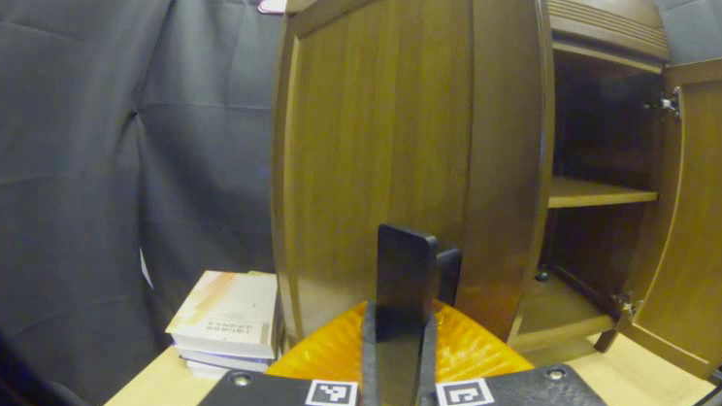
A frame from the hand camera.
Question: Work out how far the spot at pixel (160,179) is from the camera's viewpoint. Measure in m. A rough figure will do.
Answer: About 0.79 m from the camera.

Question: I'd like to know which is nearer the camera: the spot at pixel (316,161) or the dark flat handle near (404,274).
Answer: The dark flat handle near (404,274) is in front.

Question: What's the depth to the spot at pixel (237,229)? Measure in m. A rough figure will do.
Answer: The spot at pixel (237,229) sits about 0.88 m away.

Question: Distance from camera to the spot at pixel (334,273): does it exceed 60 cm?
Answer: no

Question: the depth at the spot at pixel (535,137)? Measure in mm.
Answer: It's roughly 108 mm from the lens.

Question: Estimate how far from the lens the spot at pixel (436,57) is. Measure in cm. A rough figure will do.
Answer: 15 cm, roughly.

